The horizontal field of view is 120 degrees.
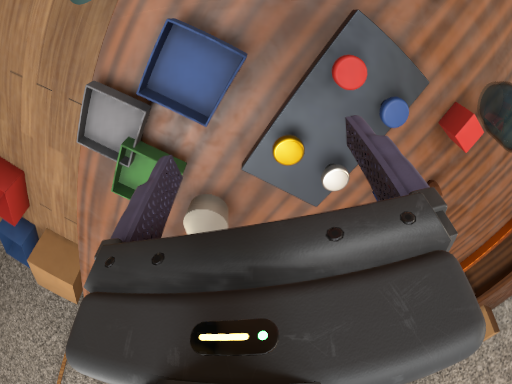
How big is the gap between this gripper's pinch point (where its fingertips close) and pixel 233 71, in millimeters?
169

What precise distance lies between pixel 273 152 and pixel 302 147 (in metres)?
0.036

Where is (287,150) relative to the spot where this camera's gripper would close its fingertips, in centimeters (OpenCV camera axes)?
(3.7, -2.2, 14.0)

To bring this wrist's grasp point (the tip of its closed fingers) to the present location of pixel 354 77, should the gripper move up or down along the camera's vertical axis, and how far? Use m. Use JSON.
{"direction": "up", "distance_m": 0.095}

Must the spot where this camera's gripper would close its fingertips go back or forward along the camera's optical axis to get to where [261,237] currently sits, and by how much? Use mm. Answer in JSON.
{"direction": "back", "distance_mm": 86}

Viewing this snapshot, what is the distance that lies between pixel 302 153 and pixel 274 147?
3.5cm

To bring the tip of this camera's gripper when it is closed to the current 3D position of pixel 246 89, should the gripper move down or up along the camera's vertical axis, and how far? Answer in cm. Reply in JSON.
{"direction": "up", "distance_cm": 10.4}

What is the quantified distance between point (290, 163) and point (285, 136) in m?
0.036

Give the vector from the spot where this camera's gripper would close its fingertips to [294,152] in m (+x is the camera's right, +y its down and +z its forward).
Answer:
(0.045, -0.020, 0.142)

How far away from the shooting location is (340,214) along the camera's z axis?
64 millimetres

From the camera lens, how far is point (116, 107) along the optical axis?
291 mm

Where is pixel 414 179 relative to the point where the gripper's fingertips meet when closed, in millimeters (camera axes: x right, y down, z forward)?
(60, 23, -68)

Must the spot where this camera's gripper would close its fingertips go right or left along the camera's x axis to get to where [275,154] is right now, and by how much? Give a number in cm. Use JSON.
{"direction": "right", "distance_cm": 2.2}

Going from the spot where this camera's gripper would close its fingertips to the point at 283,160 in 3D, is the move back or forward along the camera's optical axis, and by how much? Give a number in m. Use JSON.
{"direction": "forward", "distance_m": 0.149}

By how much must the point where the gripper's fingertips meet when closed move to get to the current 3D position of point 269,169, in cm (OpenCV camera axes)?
(1.8, -0.4, 19.1)

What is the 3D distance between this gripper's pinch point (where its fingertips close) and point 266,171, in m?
0.194

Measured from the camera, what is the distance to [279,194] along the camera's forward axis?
407mm

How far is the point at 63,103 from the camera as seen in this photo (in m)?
1.015

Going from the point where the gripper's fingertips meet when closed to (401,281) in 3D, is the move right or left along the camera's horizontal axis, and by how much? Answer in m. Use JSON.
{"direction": "right", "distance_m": 0.030}

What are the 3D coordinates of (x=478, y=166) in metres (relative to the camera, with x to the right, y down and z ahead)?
(0.459, -0.053, 0.357)
